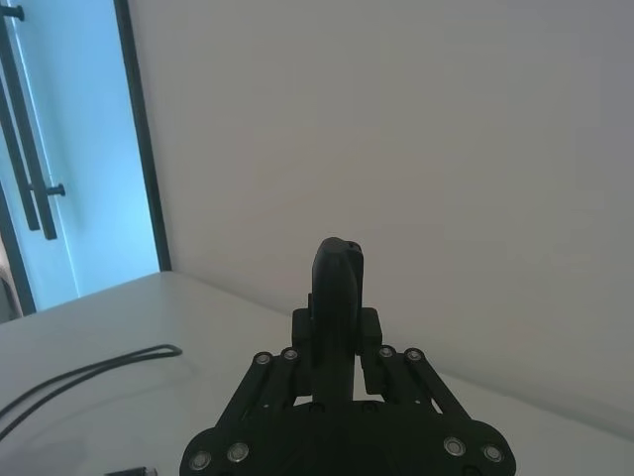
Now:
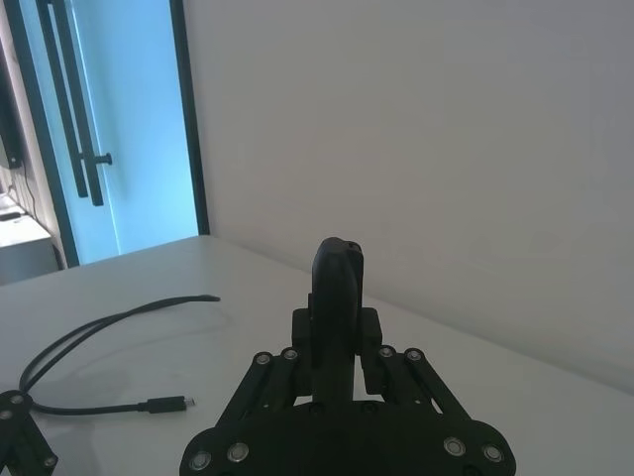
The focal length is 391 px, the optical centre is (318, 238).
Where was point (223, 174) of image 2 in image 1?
[183, 209]
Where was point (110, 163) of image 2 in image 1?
[63, 194]
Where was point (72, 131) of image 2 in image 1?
[20, 162]
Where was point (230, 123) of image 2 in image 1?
[187, 158]
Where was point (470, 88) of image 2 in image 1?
[423, 130]
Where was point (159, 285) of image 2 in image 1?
[119, 333]
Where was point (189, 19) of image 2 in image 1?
[141, 53]
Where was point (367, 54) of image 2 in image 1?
[321, 94]
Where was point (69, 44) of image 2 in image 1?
[13, 72]
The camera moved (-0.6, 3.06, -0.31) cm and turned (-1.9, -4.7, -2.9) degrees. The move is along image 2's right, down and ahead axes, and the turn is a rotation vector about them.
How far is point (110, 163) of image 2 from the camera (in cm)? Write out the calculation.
Match in image 1: (63, 194)
Lens distortion: small
With the camera's turn undone = (63, 194) rotated by (1.9, 4.7, 2.9) degrees = (108, 172)
Parallax in y = 172 − 163 = 9 px, too small to triangulate
Depth ≈ 118.4 cm
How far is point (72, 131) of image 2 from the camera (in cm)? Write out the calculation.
Match in image 1: (20, 162)
Lens distortion: small
With the camera's turn undone = (20, 162) rotated by (1.9, 4.7, 2.9) degrees = (70, 140)
Parallax in y = 140 − 131 = 9 px, too small to triangulate
Depth ≈ 123.0 cm
